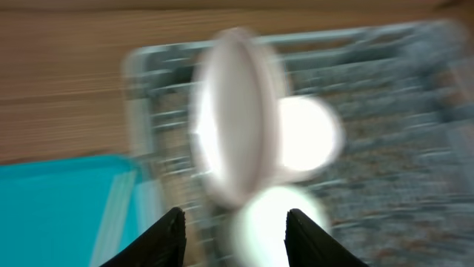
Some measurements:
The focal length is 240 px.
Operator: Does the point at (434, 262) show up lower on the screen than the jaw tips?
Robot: Yes.
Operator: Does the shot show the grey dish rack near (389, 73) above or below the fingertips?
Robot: In the shot, the grey dish rack near (389, 73) is above the fingertips.
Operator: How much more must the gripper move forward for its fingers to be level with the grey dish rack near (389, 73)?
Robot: About 34.7 centimetres.
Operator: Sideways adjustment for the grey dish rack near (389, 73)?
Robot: 26.4 centimetres to the right, more or less.
